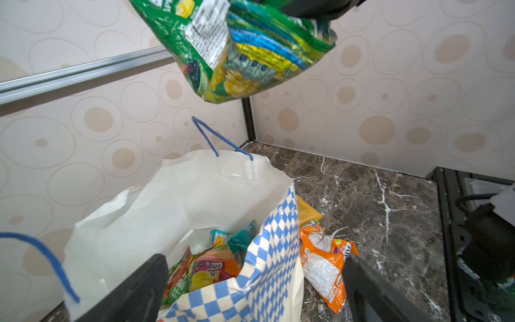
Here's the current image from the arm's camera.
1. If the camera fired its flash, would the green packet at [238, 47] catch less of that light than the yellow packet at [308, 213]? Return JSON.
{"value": "no"}
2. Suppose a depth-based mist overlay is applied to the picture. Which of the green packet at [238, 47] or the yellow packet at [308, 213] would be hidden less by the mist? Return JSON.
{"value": "the green packet"}
